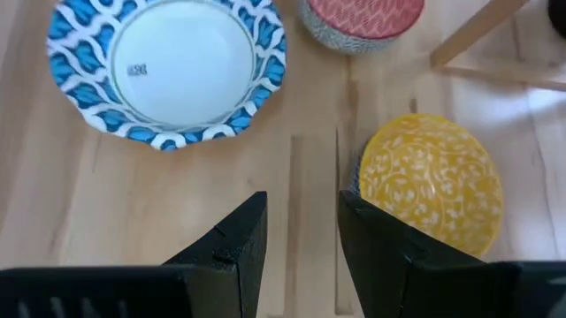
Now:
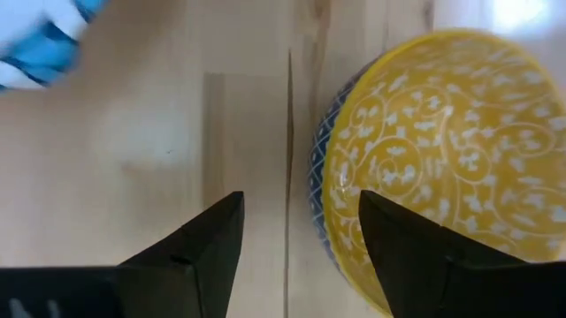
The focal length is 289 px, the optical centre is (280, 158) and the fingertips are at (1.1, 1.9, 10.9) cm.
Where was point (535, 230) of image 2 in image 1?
[485, 221]
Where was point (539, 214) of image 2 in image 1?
[486, 212]
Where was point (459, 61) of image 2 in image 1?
[427, 129]
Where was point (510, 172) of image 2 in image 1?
[470, 191]
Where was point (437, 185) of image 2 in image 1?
[429, 203]
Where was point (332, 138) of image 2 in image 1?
[361, 170]
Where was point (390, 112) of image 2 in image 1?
[395, 158]
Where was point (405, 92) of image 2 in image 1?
[402, 147]
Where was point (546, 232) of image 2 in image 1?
[490, 221]
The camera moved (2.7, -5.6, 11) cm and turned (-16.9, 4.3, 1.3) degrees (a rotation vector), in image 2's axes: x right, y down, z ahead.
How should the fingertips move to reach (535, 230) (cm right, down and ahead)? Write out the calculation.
Match in image 1: (485, 221)
Lens distortion: small
Without the rotation = (485, 221) rotated by (16.9, -4.3, -1.3) degrees = (451, 130)
Parallax in y = 130 − 230 = -100 px
Pixels from centre = 130 − 158 = -28 px
Depth = (focal length × move down − pixels from centre × move ahead) ÷ parallax = (289 × (-5.6) − (-28) × 11) ÷ (-100) = (-1618.4 − (-308)) ÷ (-100) = -1310.4 ÷ (-100) = 13.1 cm
Right of the camera ≈ 11.8 cm
Down from the camera ≈ 3.3 cm
From the fingertips = (right, down, depth) − fingertips = (11.8, 3.3, 13.1) − (1.1, 1.9, 10.9) = (10.7, 1.4, 2.2) cm
Between the fingers? no
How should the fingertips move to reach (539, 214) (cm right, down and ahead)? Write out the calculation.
Match in image 1: (486, 212)
Lens distortion: small
Without the rotation = (486, 212) rotated by (16.9, -4.3, -1.3) degrees = (453, 121)
Parallax in y = 121 − 214 = -93 px
Pixels from centre = 121 − 158 = -37 px
Depth = (focal length × move down − pixels from centre × move ahead) ÷ parallax = (289 × (-5.6) − (-37) × 11) ÷ (-93) = (-1618.4 − (-407)) ÷ (-93) = -1211.4 ÷ (-93) = 13.0 cm
Right of the camera ≈ 11.8 cm
Down from the camera ≈ 2.6 cm
From the fingertips = (right, down, depth) − fingertips = (11.8, 2.6, 13.0) − (1.1, 1.9, 10.9) = (10.7, 0.7, 2.1) cm
Between the fingers? no
